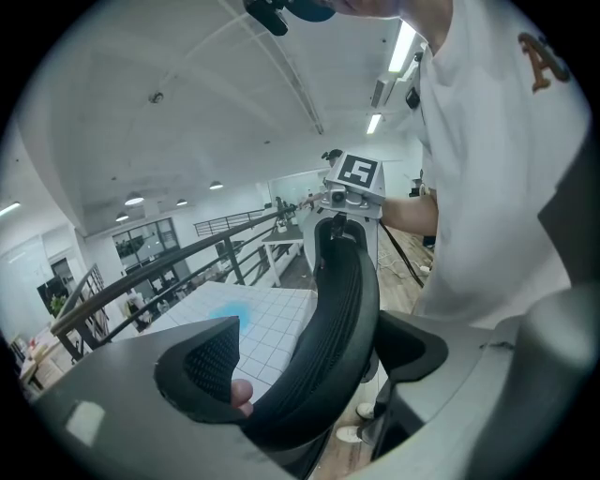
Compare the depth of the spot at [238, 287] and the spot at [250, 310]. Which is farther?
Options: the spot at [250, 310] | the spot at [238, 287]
the spot at [238, 287]
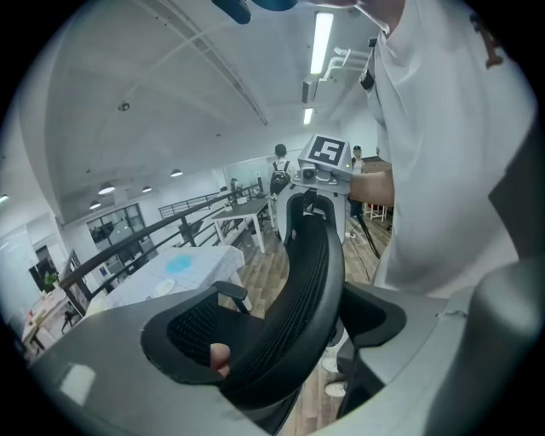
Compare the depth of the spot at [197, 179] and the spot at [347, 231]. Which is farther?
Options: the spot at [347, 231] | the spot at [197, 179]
the spot at [197, 179]
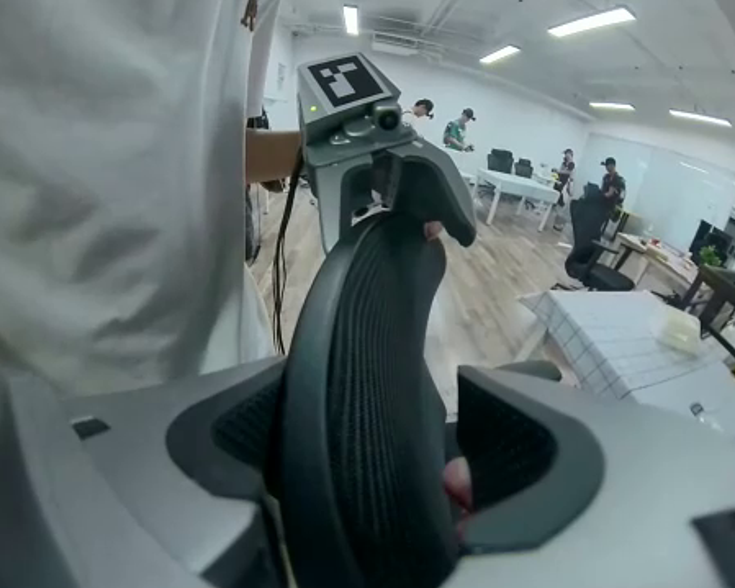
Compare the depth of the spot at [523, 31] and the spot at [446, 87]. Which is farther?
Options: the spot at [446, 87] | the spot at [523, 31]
the spot at [446, 87]
